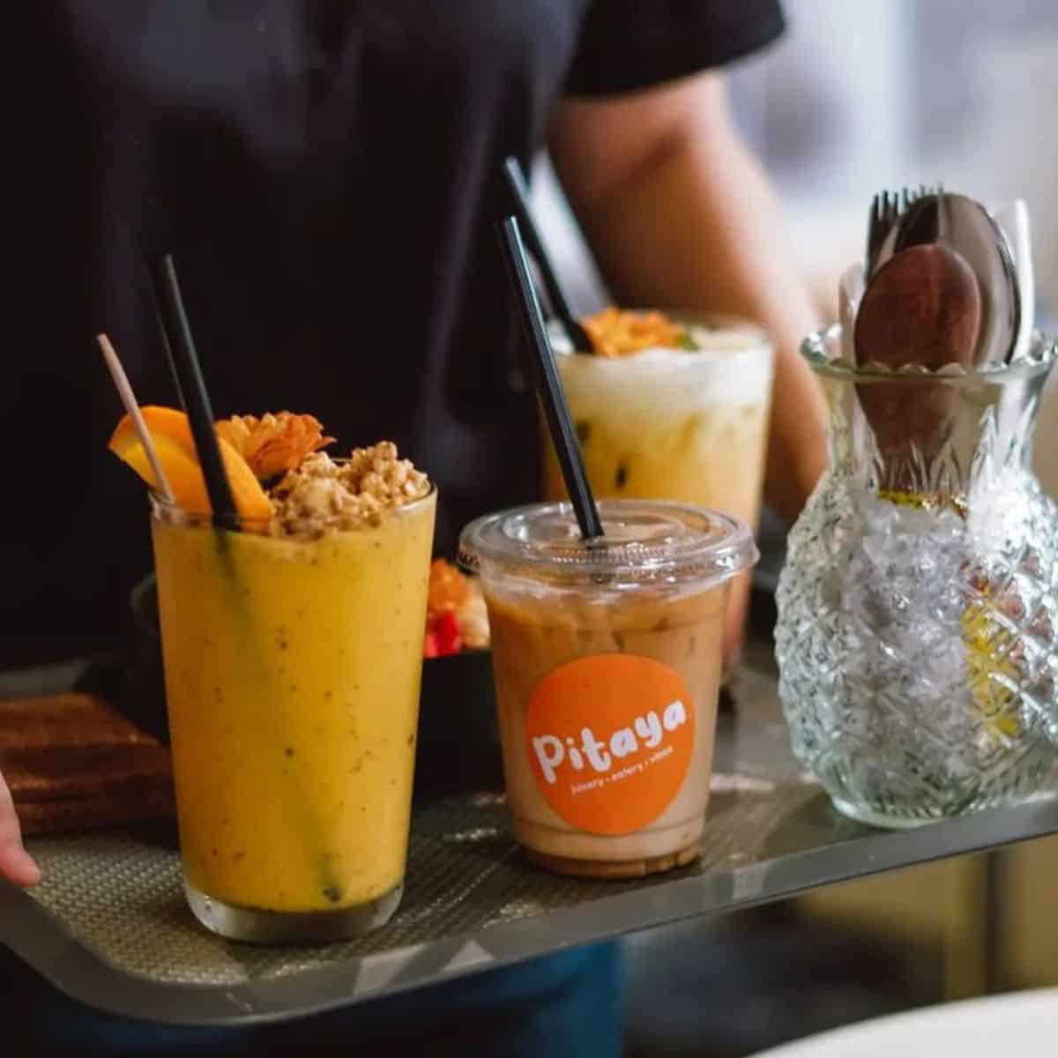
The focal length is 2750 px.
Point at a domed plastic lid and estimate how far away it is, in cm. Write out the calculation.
Pixel: (620, 546)
Edges: (459, 544), (756, 546)
Apparent size = √((756 − 459)² + (546 − 544)²) = 297 px
Real size ≈ 9.8 cm
Depth = focal length × real size ÷ apparent size = 2750 × 9.8 ÷ 297 = 90.7 cm
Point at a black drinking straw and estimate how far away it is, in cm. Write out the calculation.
Pixel: (550, 382)
Edges: (506, 217), (592, 538)
Apparent size = √((592 − 506)² + (538 − 217)²) = 332 px
Real size ≈ 10.9 cm
Depth = focal length × real size ÷ apparent size = 2750 × 10.9 ÷ 332 = 90.3 cm
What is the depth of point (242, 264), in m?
1.166
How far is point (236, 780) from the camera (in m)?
0.859
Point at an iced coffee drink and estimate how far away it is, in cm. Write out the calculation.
Pixel: (607, 675)
Edges: (607, 875), (610, 501)
Apparent size = √((610 − 607)² + (875 − 501)²) = 374 px
Real size ≈ 12.2 cm
Depth = focal length × real size ÷ apparent size = 2750 × 12.2 ÷ 374 = 89.7 cm
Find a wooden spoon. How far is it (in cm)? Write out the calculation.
Pixel: (920, 335)
Edges: (893, 486), (935, 242)
Apparent size = √((935 − 893)² + (486 − 242)²) = 248 px
Real size ≈ 8.1 cm
Depth = focal length × real size ÷ apparent size = 2750 × 8.1 ÷ 248 = 89.8 cm
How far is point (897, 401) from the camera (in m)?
0.916
